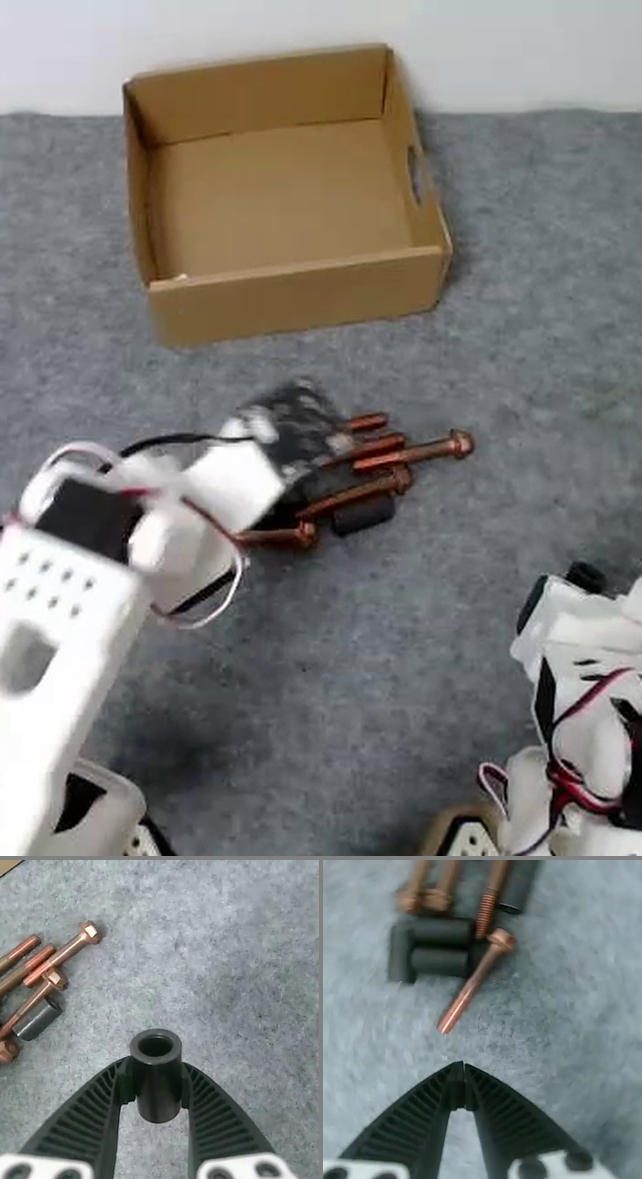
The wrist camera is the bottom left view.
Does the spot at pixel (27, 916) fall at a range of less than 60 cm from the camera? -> yes
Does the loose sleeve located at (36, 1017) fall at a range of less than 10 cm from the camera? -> no
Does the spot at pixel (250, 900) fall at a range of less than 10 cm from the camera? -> no
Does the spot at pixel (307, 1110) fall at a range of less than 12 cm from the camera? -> no
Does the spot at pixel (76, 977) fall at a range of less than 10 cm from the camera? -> no
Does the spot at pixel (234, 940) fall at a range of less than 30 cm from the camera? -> yes
